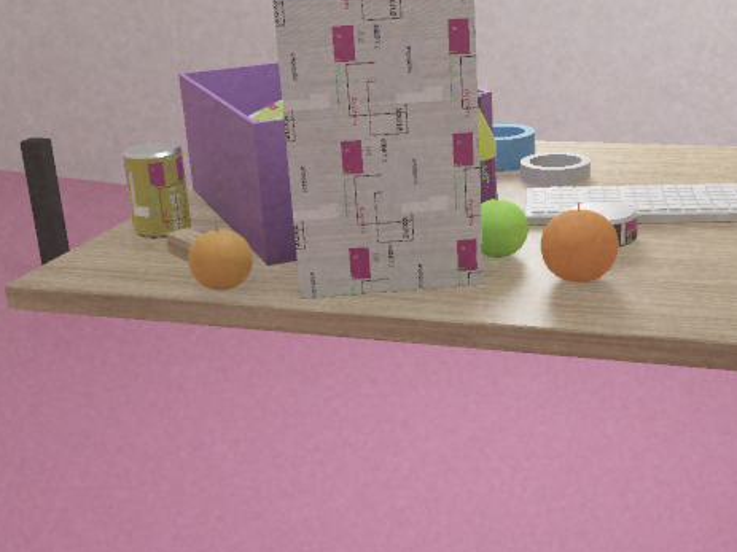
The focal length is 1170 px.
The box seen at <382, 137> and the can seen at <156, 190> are 1.3 feet apart.
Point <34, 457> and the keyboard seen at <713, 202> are 6.2 feet apart.
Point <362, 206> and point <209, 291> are 0.7 feet apart.
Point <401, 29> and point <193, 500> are 5.2 feet apart.
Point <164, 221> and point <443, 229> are 1.4 feet apart.
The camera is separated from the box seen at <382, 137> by 4.0 feet.
